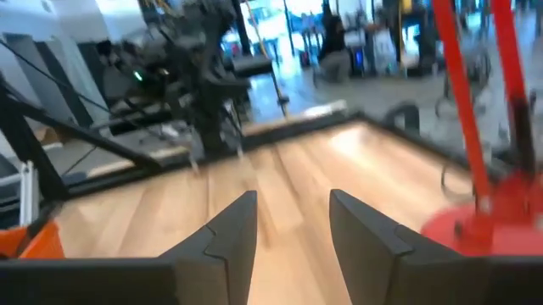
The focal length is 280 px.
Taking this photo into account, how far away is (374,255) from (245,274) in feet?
0.117

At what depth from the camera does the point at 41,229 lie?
0.366 m

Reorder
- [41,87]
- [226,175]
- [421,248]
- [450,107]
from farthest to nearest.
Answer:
[41,87]
[450,107]
[226,175]
[421,248]

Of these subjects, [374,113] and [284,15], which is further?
[284,15]

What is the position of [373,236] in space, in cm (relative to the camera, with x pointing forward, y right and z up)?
(7.0, 2.7, -2.1)

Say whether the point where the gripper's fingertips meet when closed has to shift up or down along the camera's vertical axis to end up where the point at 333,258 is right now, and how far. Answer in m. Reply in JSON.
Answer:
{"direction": "down", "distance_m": 0.100}

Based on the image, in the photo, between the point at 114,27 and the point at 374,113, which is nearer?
the point at 374,113

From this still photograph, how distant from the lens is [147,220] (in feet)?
1.534

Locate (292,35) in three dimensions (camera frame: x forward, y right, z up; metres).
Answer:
(4.940, 0.424, 2.157)

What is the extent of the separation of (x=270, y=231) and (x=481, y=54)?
10.404 ft

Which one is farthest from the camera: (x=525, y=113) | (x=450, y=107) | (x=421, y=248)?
(x=450, y=107)

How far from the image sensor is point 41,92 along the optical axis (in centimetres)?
412.2

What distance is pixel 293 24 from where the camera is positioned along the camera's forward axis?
4864 mm

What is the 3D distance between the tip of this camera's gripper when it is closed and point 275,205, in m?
0.327

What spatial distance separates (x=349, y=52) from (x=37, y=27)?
5301 mm

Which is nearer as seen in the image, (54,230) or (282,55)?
(54,230)

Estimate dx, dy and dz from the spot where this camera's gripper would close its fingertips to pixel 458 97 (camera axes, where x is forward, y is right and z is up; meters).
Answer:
(0.105, 0.139, 0.064)

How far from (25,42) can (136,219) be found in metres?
5.554

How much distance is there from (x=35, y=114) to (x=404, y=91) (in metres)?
4.056

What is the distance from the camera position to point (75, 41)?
5028mm

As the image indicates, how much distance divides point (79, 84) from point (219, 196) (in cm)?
580.1

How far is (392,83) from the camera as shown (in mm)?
4253

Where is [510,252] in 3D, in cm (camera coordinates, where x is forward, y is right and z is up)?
(24.0, 21.3, -8.6)

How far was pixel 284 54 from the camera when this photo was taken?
5059mm

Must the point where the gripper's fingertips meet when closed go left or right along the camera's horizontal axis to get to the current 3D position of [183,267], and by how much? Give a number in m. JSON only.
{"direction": "left", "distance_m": 0.021}

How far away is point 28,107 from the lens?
534mm

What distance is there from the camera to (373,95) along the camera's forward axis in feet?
12.699
